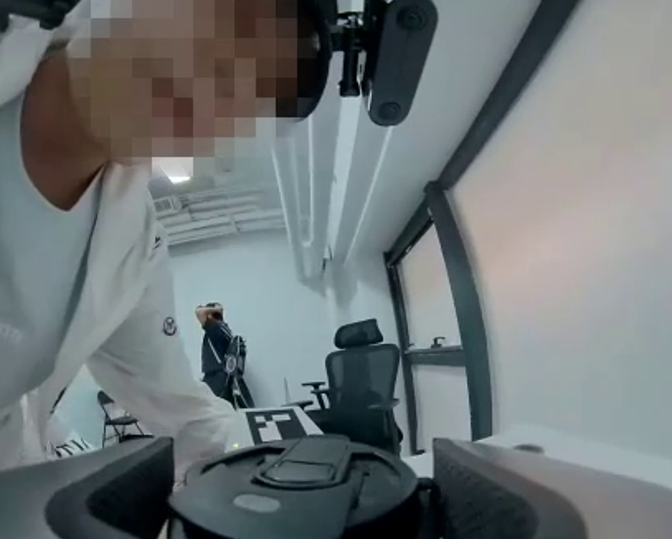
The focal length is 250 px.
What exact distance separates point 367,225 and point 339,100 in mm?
911

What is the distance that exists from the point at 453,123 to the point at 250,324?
2893 mm

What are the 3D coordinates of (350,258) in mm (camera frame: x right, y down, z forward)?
(145, -106, 2476)

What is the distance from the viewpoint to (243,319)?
3.035 metres

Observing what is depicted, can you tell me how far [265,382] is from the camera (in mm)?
2785

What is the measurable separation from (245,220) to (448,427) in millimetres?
2994

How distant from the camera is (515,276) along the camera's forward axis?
0.934m

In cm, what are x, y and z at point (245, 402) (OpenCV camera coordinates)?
(-86.7, 128.2, 208.0)

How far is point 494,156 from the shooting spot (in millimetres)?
984

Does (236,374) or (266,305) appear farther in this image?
(266,305)

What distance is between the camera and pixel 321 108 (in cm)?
108.8

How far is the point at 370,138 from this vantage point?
1317mm

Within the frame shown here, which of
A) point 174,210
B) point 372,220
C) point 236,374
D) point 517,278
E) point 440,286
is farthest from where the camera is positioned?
point 174,210

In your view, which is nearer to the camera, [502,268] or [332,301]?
[502,268]

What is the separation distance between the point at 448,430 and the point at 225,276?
3.061 m

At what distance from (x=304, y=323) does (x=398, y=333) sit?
1.390 metres

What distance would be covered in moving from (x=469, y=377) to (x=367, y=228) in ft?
3.876

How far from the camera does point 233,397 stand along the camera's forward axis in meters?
2.063

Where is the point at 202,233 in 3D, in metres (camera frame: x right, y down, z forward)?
(-1.737, -0.527, 3.045)

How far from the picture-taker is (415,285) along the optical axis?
1818 millimetres

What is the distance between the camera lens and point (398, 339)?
2.066 meters

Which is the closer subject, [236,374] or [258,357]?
[236,374]

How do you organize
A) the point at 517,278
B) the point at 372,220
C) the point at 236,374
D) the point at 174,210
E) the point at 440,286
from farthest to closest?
the point at 174,210 > the point at 236,374 > the point at 372,220 > the point at 440,286 > the point at 517,278
